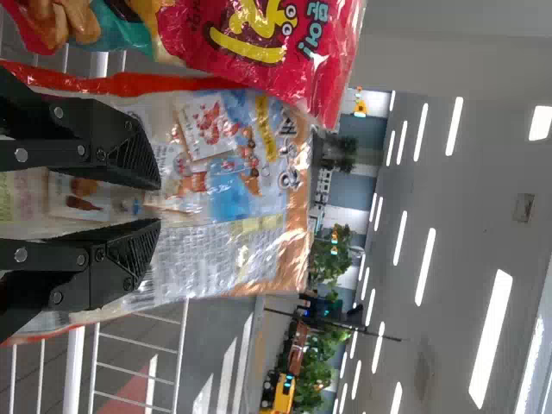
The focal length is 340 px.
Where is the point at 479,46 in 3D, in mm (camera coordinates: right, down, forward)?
(706, -545, 1157)

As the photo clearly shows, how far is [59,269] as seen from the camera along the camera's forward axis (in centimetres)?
12.3

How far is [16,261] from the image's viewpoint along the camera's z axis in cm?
11.1

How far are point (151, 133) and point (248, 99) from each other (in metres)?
0.063

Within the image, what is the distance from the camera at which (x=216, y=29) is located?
0.587 feet

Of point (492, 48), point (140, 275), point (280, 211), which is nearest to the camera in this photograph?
point (140, 275)

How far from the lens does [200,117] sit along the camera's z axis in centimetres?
20.5

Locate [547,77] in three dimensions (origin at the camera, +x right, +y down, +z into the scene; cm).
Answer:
(108.0, -50.3, 133.3)

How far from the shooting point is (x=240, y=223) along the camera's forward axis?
0.219 metres

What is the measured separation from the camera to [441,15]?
3.659ft

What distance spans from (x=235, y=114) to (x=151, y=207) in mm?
76

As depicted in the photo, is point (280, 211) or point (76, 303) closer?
point (76, 303)

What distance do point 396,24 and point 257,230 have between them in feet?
3.921

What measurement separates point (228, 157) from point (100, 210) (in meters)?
0.079

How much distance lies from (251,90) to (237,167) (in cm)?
4.9

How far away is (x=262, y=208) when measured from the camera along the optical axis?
224mm

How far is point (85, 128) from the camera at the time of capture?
5.32 inches

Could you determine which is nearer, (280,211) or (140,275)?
(140,275)

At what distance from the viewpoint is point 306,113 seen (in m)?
0.212

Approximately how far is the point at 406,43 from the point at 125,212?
130.1 cm

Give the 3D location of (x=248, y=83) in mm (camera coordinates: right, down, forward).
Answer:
(-15, -67, 189)

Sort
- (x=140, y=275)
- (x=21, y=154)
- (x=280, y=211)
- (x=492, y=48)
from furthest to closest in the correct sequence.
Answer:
1. (x=492, y=48)
2. (x=280, y=211)
3. (x=140, y=275)
4. (x=21, y=154)

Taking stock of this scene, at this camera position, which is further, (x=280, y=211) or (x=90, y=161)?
(x=280, y=211)
